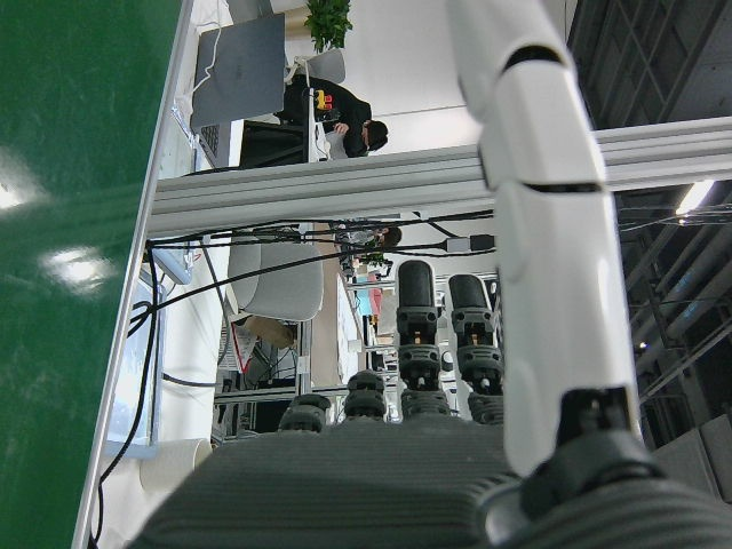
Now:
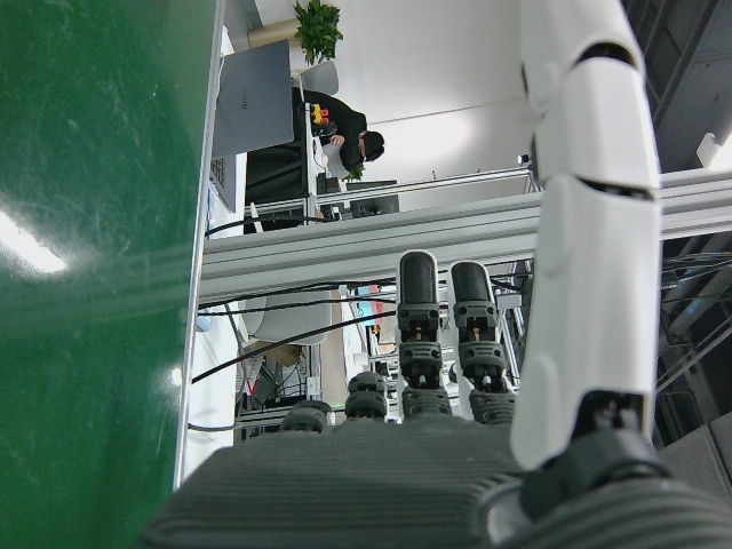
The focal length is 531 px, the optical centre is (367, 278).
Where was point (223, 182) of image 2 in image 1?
[216, 150]
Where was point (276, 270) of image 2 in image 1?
[239, 207]
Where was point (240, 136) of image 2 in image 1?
[232, 104]
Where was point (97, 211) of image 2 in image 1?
[43, 94]
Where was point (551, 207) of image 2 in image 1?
moved
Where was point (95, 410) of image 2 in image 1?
[28, 262]
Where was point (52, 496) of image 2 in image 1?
out of view
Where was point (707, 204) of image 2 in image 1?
[649, 157]
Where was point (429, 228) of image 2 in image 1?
[385, 171]
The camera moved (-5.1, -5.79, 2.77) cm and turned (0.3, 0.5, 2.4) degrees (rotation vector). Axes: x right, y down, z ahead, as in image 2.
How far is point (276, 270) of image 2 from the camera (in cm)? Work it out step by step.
Same point in image 1: (239, 207)
Lens distortion: small
Without the rotation = (239, 207) rotated by (-0.3, -0.5, -2.4) degrees = (231, 215)
Disparity in y = 215 − 270 = -55 px
Pixels from centre = 215 − 278 = -63 px
Depth = (focal length × move down − pixels from centre × move ahead) ÷ disparity = (531 × (-5.79) − (-63) × 2.77) ÷ (-55) = (-3074.49 − (-174.51)) ÷ (-55) = -2899.98 ÷ (-55) = 52.7 cm
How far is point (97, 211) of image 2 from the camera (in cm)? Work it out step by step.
Same point in image 1: (43, 94)
Lens distortion: small
Without the rotation = (43, 94) rotated by (-0.3, -0.5, -2.4) degrees = (30, 110)
Disparity in y = 110 − 211 = -101 px
Pixels from centre = 110 − 278 = -168 px
Depth = (focal length × move down − pixels from centre × move ahead) ÷ disparity = (531 × (-5.79) − (-168) × 2.77) ÷ (-101) = (-3074.49 − (-465.36)) ÷ (-101) = -2609.13 ÷ (-101) = 25.8 cm
